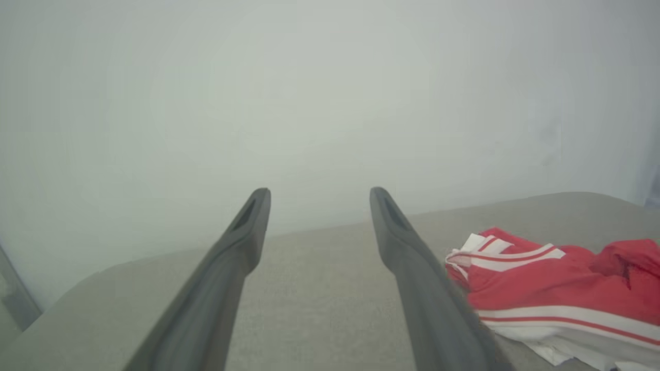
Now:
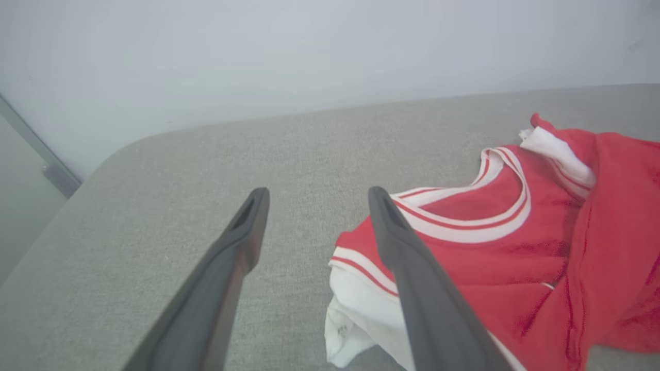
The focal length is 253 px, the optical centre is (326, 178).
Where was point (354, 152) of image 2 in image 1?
[298, 280]
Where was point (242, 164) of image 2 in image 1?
hidden
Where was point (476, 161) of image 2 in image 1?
hidden
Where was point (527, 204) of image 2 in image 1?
hidden
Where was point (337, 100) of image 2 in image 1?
[298, 222]
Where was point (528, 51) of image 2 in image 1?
[453, 172]
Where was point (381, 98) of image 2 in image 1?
[337, 218]
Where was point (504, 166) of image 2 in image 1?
hidden
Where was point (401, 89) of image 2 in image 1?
[354, 209]
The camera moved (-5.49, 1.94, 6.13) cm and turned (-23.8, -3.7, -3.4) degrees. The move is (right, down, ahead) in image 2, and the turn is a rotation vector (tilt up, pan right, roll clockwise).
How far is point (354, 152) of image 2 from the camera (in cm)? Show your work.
Same point in image 1: (298, 280)
Lens distortion: small
Without the rotation = (298, 280) rotated by (23.8, 3.7, 3.4) degrees = (314, 168)
Disparity in x = 314 - 354 = -40 px
Pixels from centre = 314 - 326 = -12 px
Depth = (focal length * move right - pixels from centre * move ahead) / disparity = (253 * (-5.49) - (-12) * 6.13) / (-40) = (-1388.97 - (-73.56)) / (-40) = -1315.41 / (-40) = 32.9 cm
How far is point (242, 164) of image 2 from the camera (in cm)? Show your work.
Same point in image 1: hidden, so can't triangulate
Depth by eye ~ 33.2 cm
